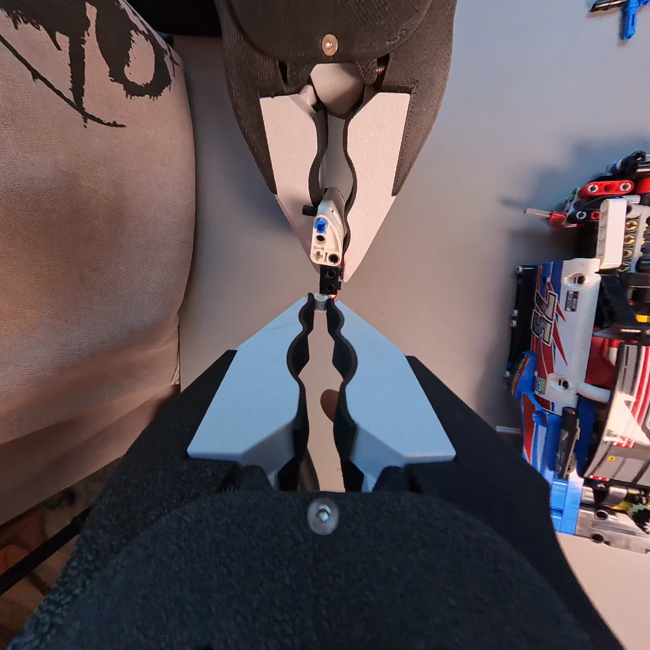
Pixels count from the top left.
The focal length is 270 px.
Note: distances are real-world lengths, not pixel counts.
Judging from the image, how far is pixel (43, 273) from pixel (437, 215)?
=> 27.2 cm
Given pixel (342, 404) and pixel (437, 215), return the one closer to the camera.
=> Pixel (342, 404)
Which of pixel (450, 300) or pixel (328, 602) is the shorter distance from the camera?
=> Pixel (328, 602)
In this picture, how far from the camera is pixel (138, 34)?
=> 19.9 cm
Give me the range from the camera to pixel (43, 273).
=> 16.9 cm
Quick one: depth of pixel (414, 224)?
=> 22.0 cm
Using depth, how far is pixel (328, 602) from pixel (450, 300)?
=> 21.5 cm
